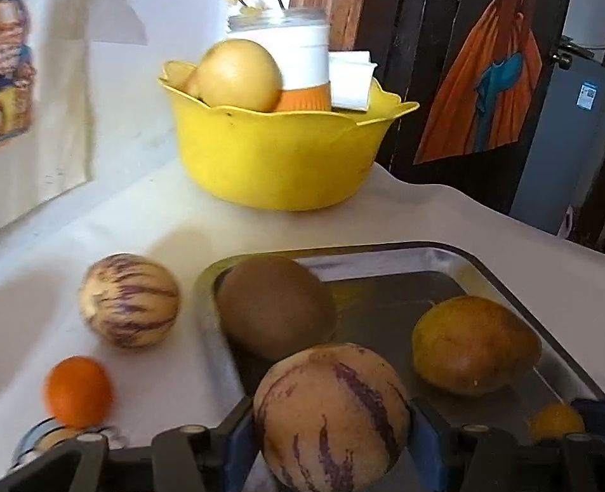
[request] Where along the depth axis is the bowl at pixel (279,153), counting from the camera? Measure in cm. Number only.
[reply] 32.6
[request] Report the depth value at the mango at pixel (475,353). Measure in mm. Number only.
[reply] 208
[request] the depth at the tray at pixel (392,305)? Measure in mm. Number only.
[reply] 296
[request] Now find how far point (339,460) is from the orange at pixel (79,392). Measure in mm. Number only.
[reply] 125
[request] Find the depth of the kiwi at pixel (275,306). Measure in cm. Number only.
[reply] 22.5
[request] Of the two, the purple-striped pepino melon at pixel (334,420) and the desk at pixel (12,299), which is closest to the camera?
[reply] purple-striped pepino melon
